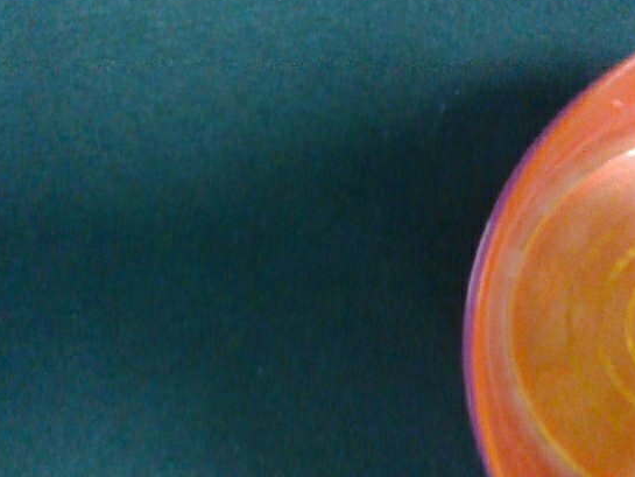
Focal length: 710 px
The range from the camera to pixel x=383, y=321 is seventeen centimetres.
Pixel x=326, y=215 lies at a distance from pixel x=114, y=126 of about six centimetres.
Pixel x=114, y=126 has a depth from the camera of seventeen centimetres.
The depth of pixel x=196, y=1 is seventeen centimetres.
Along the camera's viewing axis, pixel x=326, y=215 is seventeen centimetres out.
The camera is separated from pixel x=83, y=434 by seventeen centimetres.
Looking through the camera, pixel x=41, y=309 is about seventeen centimetres away.
